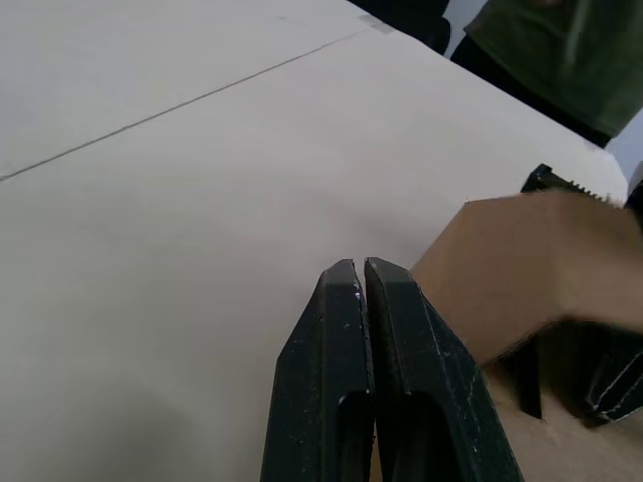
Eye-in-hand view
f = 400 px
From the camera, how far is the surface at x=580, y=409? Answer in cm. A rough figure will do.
10 cm
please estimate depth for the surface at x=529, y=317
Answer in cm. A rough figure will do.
8 cm
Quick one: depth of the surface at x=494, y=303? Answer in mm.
93 mm
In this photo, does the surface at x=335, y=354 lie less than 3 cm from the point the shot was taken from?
No
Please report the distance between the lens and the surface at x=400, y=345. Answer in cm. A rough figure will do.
6 cm
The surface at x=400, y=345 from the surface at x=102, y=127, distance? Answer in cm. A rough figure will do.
21 cm
